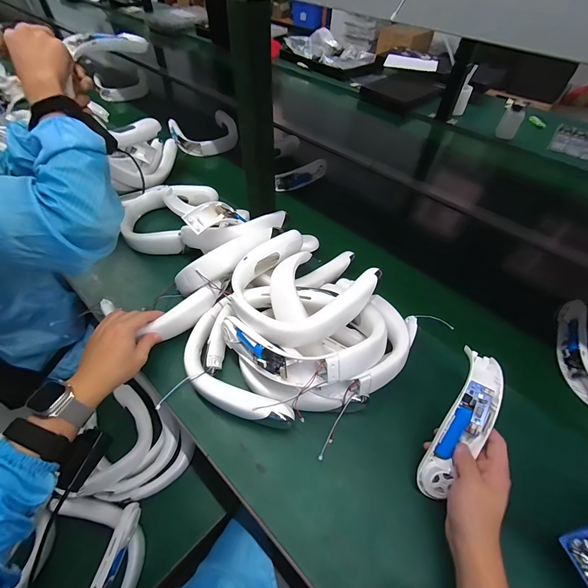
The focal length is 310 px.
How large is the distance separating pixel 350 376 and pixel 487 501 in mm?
193

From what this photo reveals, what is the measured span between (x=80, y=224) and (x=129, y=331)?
0.16m

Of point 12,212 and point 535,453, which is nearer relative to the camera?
point 12,212

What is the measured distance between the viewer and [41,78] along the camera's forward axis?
0.43 m

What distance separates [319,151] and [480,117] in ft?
2.51

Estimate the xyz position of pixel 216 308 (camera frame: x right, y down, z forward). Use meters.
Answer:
(-0.133, 0.025, 0.528)

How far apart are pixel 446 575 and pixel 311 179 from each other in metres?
0.83

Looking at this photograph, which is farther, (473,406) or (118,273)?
(118,273)

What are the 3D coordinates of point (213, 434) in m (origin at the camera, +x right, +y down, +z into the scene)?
(-0.115, 0.201, 0.437)

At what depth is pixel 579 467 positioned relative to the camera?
1.349ft

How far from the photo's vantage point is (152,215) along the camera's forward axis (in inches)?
29.17

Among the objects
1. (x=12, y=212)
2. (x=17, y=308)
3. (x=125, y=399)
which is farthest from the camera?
(x=125, y=399)

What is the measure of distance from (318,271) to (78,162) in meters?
0.40

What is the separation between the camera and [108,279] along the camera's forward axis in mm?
614

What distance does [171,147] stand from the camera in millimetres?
853

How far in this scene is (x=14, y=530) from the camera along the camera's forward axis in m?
0.31

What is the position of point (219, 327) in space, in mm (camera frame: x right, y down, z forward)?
(-118, 54, 490)

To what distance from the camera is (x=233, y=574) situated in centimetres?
45.6

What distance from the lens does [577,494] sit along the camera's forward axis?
1.325ft

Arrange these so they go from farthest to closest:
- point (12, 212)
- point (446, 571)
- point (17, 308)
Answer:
1. point (17, 308)
2. point (12, 212)
3. point (446, 571)

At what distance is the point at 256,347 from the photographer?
403 millimetres

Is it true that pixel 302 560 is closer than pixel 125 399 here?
Yes

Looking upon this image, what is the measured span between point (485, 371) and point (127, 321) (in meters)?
0.51
